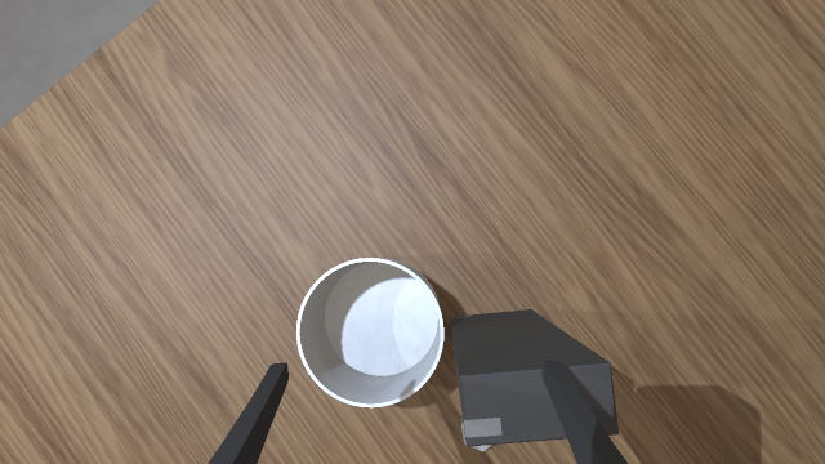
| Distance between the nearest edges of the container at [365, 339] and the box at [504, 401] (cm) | 0.4 |
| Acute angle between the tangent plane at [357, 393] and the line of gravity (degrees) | 1 |
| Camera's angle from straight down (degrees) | 4 |
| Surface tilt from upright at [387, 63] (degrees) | 90 |
